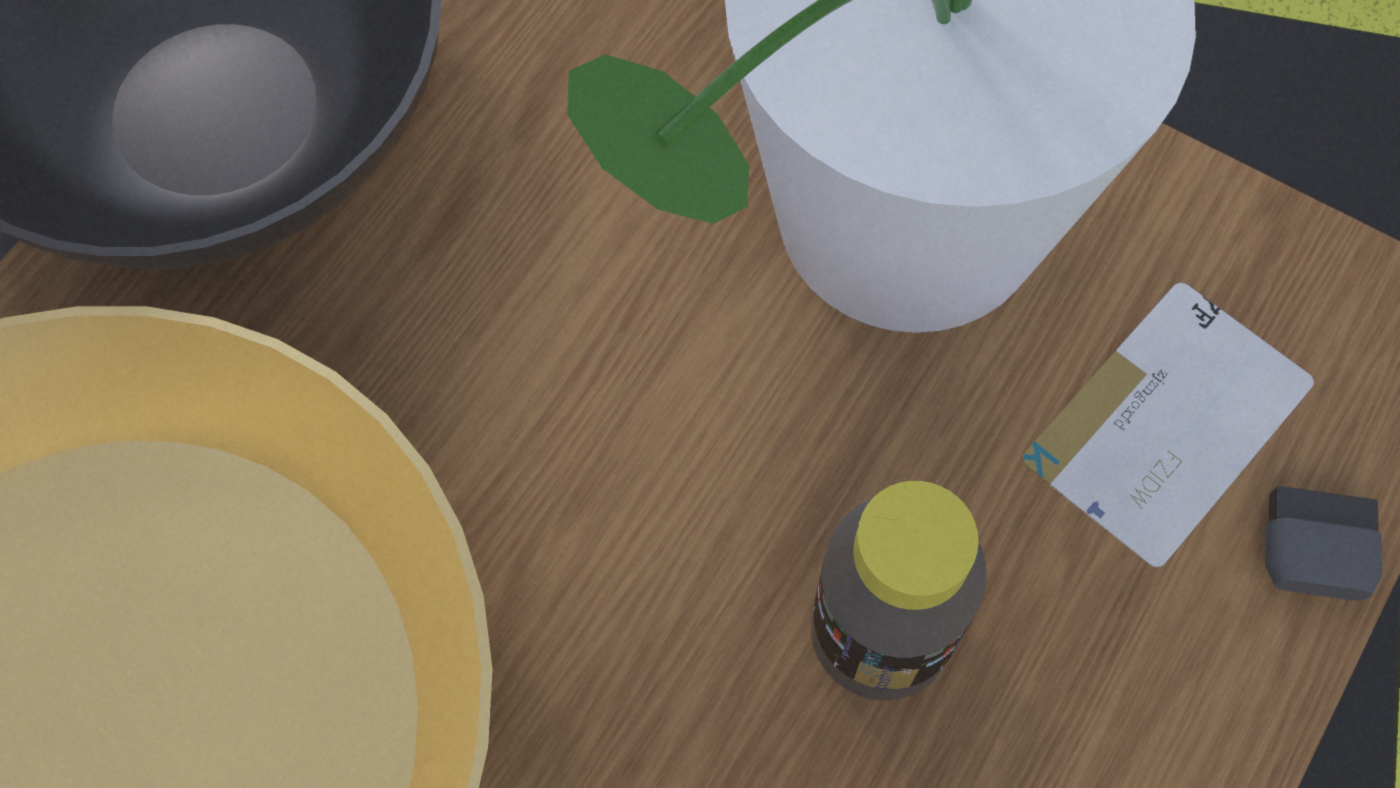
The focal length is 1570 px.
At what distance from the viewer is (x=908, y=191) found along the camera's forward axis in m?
0.401

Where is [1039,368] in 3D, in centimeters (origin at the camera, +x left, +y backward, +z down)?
(-11.0, -50.6, -0.8)

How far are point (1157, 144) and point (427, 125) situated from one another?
252 millimetres

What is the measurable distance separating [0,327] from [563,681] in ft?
0.646

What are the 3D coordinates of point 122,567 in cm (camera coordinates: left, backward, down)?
(17.6, -47.7, 5.3)

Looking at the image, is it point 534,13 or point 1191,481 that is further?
point 534,13

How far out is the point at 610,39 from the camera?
558 millimetres

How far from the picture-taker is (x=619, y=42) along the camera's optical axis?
1.829 ft

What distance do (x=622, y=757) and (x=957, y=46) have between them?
22.2 cm

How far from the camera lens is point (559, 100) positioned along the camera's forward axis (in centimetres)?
54.8

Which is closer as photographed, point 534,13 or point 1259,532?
point 1259,532

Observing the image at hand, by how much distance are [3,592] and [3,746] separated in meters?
0.047

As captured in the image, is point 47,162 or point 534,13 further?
point 534,13

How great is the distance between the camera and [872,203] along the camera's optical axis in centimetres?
41.2

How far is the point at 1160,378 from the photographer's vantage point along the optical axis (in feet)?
1.653

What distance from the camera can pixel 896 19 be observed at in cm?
42.2

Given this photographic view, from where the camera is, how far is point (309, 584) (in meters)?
0.475
